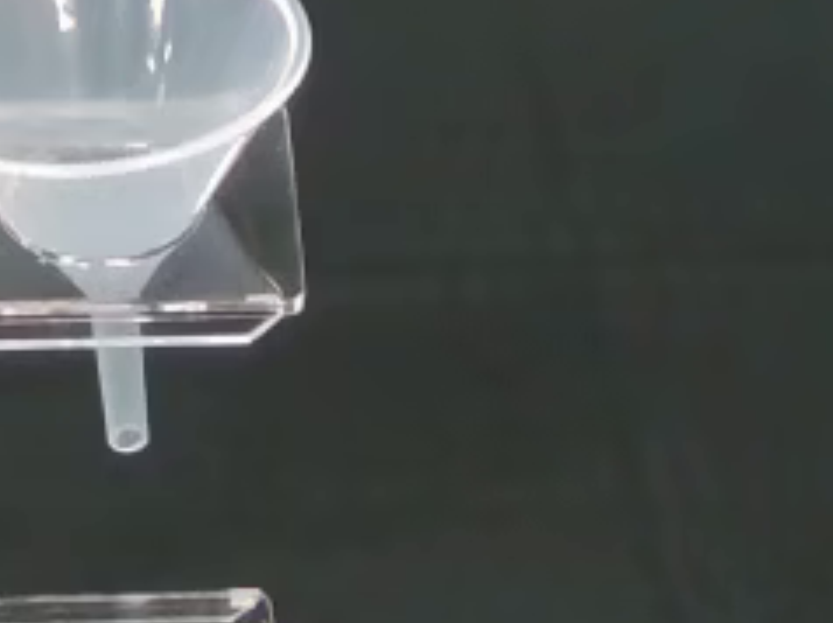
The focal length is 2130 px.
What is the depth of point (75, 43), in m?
0.470
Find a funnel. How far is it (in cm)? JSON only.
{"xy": [92, 75], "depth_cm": 47.2}
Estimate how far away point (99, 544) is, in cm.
64.5
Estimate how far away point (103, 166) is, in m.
0.406
